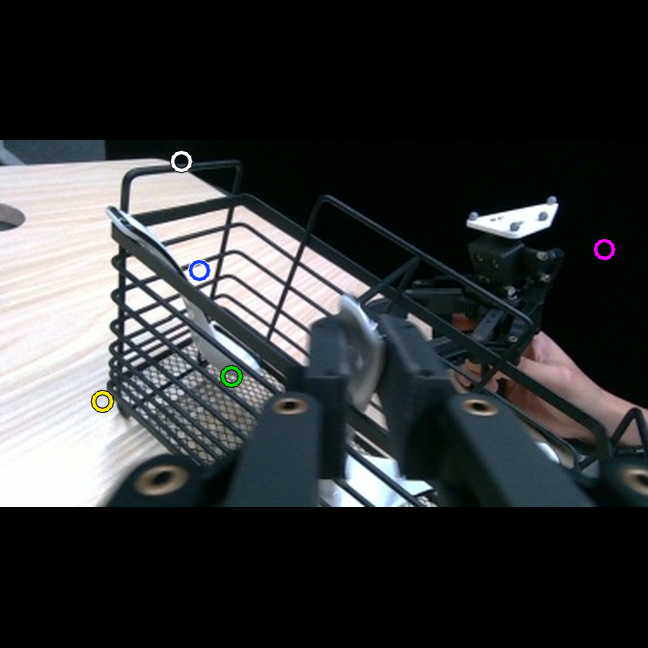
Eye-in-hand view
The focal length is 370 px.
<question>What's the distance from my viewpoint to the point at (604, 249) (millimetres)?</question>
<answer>906</answer>
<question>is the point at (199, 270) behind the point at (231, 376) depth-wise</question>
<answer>Yes</answer>
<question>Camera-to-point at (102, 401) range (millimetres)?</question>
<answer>221</answer>
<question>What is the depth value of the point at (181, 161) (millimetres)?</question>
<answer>1447</answer>
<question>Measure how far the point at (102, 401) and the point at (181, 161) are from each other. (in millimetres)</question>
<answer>1464</answer>
